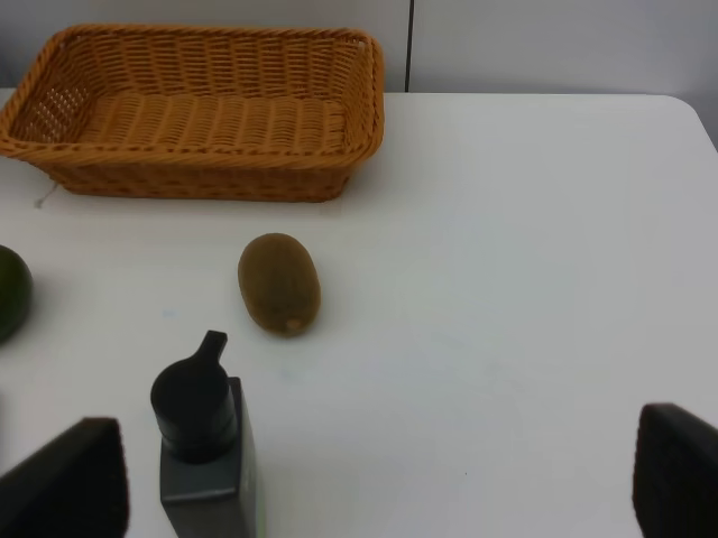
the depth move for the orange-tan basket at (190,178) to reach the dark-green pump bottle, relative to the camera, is closer
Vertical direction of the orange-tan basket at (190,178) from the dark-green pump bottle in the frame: up
